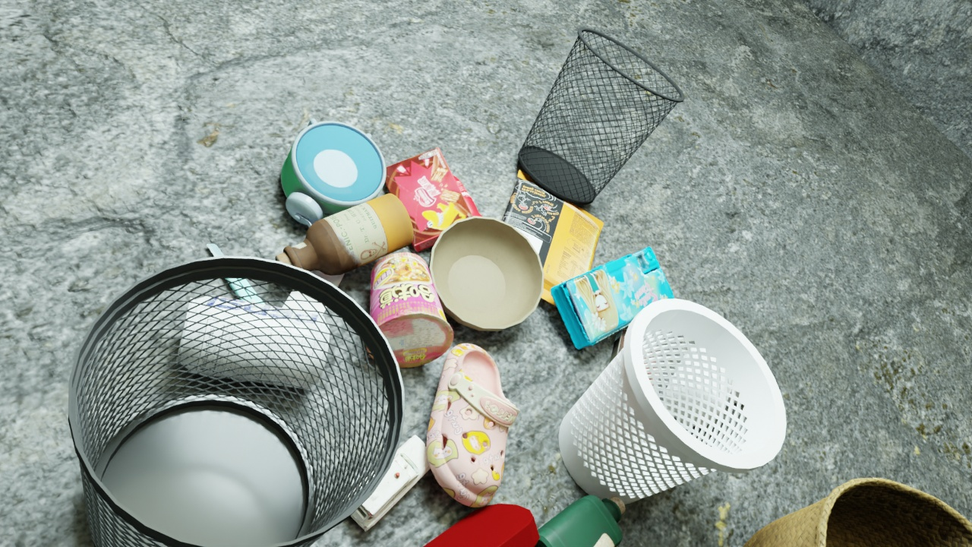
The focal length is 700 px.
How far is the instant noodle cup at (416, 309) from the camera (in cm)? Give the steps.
Edge pixels: (385, 255), (427, 363)
Real size ≈ 13.4 cm
Apparent size = √((427 - 385)² + (363 - 255)²) = 116 px
Distance = focal length · real size / apparent size = 700 · 13.4 / 116 = 80.9 cm
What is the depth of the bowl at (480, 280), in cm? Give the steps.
Edge pixels: (484, 217), (484, 331)
Real size ≈ 14.7 cm
Apparent size = 331 - 217 = 114 px
Distance = focal length · real size / apparent size = 700 · 14.7 / 114 = 90.3 cm
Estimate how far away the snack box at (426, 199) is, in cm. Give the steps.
Edge pixels: (392, 164), (430, 248)
Real size ≈ 12.5 cm
Apparent size = √((430 - 392)² + (248 - 164)²) = 92 px
Distance = focal length · real size / apparent size = 700 · 12.5 / 92 = 95.1 cm
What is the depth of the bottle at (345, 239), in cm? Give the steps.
Edge pixels: (277, 259), (405, 206)
Real size ≈ 16.0 cm
Apparent size = √((405 - 277)² + (259 - 206)²) = 139 px
Distance = focal length · real size / apparent size = 700 · 16.0 / 139 = 80.6 cm
